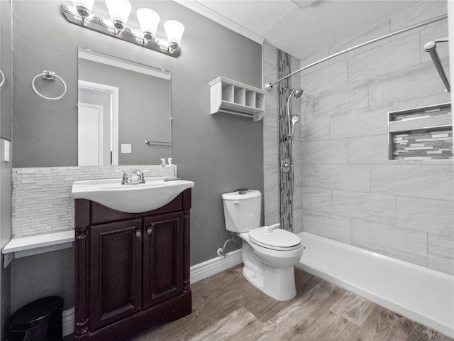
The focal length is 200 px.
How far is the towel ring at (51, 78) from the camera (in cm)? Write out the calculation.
Edges: (31, 86), (67, 86)
Physical size ≈ 20.8 cm
Apparent size = 67 - 31 = 36 px
Depth = focal length · physical size / apparent size = 200 · 20.8 / 36 = 115.6 cm
